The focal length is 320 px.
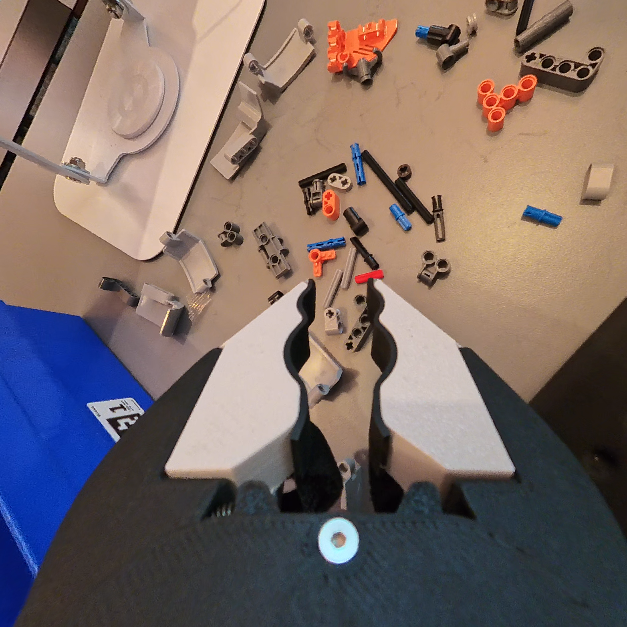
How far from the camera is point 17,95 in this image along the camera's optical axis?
381 mm

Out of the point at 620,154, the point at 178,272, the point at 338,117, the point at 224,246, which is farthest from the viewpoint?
the point at 178,272

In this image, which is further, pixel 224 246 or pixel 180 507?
pixel 224 246

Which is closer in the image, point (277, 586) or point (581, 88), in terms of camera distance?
point (277, 586)

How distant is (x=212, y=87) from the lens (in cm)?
24.4

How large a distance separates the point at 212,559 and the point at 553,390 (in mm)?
140

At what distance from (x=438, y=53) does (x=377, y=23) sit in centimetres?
4.3

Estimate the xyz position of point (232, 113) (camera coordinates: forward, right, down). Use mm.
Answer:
(238, -56, -143)

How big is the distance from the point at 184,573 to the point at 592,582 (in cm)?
6.0

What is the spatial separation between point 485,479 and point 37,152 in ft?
1.525

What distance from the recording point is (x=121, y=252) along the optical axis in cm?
27.9

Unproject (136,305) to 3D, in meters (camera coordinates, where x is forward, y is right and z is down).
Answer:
(0.264, -0.135, -0.006)

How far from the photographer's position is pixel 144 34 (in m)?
0.278

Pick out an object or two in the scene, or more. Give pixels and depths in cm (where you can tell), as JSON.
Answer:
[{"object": "small grey connector", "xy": [332, 319], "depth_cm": 18.0}, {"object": "dark grey beam", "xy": [359, 327], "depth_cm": 17.2}, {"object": "red pin", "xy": [369, 277]}, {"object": "tabletop", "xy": [498, 165], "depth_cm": 15.4}]

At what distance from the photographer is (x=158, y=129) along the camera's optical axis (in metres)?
0.259

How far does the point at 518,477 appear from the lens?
5.8cm

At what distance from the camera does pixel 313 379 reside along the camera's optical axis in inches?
7.36

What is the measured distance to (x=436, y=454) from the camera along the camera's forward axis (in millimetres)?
63
